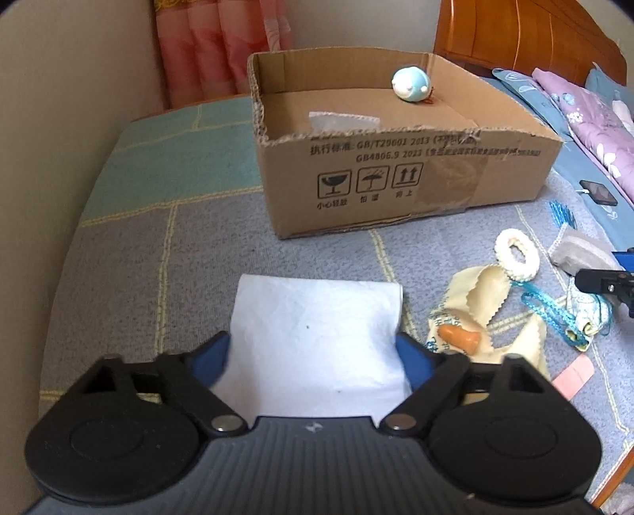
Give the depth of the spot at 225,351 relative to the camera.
13.4 cm
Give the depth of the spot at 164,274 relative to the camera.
18.6 cm
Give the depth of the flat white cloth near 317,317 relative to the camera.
15.9 cm
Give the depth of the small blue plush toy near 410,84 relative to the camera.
29.4 cm
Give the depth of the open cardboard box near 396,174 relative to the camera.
17.4 cm
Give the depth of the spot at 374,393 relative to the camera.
13.2 cm
